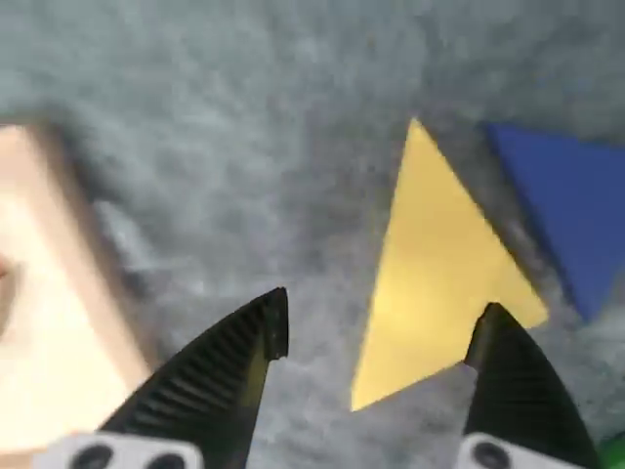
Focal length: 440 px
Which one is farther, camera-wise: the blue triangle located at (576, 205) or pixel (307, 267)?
Pixel (307, 267).
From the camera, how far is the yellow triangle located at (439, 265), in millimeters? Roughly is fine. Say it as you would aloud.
One hundred thirty-two millimetres.
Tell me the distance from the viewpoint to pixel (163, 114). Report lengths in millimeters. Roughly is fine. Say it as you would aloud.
One hundred twenty-two millimetres.
